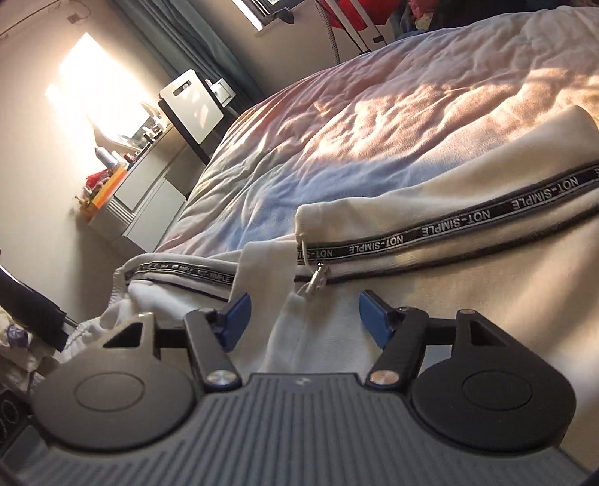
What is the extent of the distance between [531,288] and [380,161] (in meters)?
0.208

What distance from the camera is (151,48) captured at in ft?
4.740

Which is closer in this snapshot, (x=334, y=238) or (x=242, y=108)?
(x=334, y=238)

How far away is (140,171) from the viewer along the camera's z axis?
3.637 ft

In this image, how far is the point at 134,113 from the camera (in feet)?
4.624

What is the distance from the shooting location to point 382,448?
36 millimetres

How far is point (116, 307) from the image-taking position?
0.335 meters

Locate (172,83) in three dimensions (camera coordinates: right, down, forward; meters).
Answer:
(-0.648, -0.732, 1.110)

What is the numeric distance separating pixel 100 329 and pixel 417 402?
1.461ft

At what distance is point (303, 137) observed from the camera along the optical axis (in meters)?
0.425

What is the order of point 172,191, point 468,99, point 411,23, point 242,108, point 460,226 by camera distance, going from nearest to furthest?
point 460,226, point 468,99, point 411,23, point 172,191, point 242,108

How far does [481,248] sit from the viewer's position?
4.80 inches

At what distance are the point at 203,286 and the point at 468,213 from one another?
0.242 m

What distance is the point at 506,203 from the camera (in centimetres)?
11.4

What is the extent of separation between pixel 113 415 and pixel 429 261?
0.153 meters

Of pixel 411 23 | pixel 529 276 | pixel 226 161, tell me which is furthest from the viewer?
pixel 411 23

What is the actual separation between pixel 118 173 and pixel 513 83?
1.400m

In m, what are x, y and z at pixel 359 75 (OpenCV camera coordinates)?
(0.096, -0.278, 0.432)

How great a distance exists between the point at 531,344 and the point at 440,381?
7.2cm

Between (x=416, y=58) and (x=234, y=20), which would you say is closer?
(x=416, y=58)

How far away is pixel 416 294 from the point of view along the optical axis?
14.4cm

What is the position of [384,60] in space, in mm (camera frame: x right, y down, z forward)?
(143, -311, 418)

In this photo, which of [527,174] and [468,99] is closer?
[527,174]
